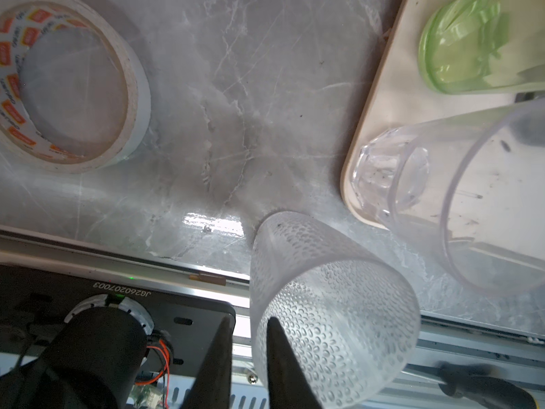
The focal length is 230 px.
Question: Counting objects from the left edge of the photo, would the screwdriver at (x=493, y=392) be counted before the tape roll at (x=16, y=21)?
Options: yes | no
Answer: no

Question: As a diptych made by cutting this image in two, which panel omits the screwdriver at (x=493, y=392), left or right?
Options: right | left
Answer: left

Question: If the true camera distance of the screwdriver at (x=493, y=392) were mistakenly recorded as the distance of the tape roll at (x=16, y=21), would the recorded value for the tape roll at (x=16, y=21) be too high or too low?
Options: too low | too high
Answer: too high

Question: Ignoring the half of the frame that the tape roll at (x=16, y=21) is missing from, which half remains to look at, left or right?
Options: right | left
Answer: left

